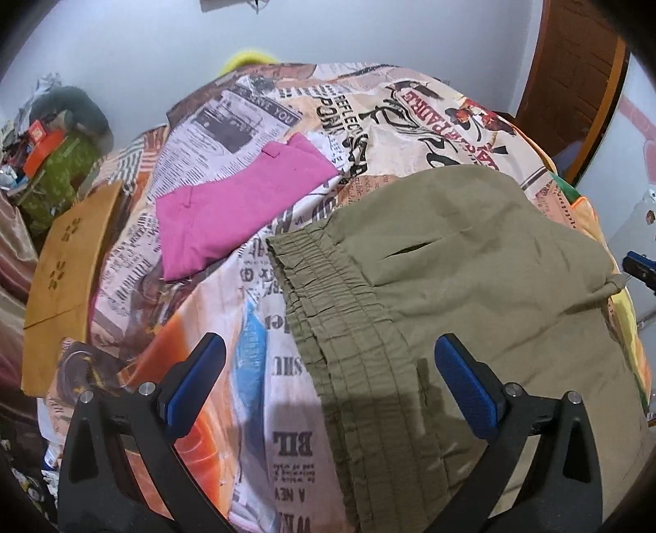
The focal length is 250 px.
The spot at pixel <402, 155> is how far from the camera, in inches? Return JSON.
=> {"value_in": 11.3}
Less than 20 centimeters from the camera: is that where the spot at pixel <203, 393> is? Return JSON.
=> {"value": true}
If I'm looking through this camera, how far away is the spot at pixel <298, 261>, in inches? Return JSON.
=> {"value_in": 7.9}
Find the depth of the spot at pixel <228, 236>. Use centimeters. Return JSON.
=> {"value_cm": 26.6}
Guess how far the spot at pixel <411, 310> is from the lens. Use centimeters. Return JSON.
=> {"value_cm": 15.7}
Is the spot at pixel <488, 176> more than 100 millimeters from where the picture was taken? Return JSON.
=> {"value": true}
